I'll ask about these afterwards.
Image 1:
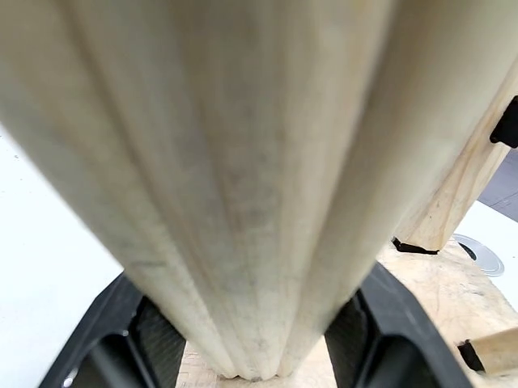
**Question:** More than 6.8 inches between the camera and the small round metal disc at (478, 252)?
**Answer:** Yes

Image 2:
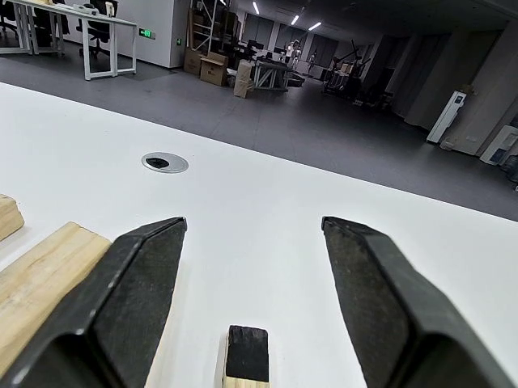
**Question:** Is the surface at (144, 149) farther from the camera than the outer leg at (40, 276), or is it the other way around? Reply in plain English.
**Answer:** The surface at (144, 149) sits farther back.

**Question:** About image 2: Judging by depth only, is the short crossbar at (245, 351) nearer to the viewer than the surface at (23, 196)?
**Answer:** Yes

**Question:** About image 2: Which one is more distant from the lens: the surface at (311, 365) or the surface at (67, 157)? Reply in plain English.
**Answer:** The surface at (67, 157), I'd say.

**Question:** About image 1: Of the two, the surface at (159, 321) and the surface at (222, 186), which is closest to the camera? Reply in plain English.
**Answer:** It looks like the surface at (222, 186) is nearer.

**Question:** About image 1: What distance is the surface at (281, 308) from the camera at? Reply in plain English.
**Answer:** 2.4 inches from the camera.

